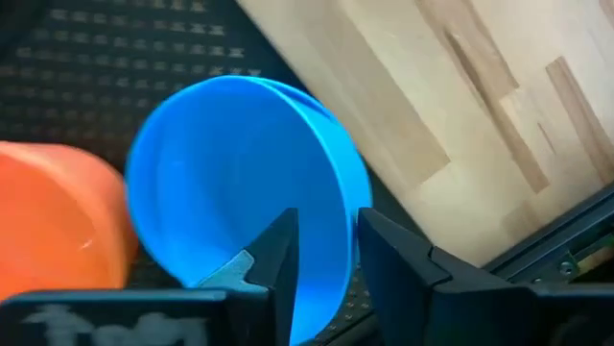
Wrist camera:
<question>Gust hitting the black perforated tray near (116,48) on its outward-facing side: would it move left or right in the photo?</question>
<answer>right</answer>
<question>Would the centre of the photo get closer to the black perforated tray near (116,48) if the black perforated tray near (116,48) were nudged slightly leftward?</question>
<answer>no</answer>
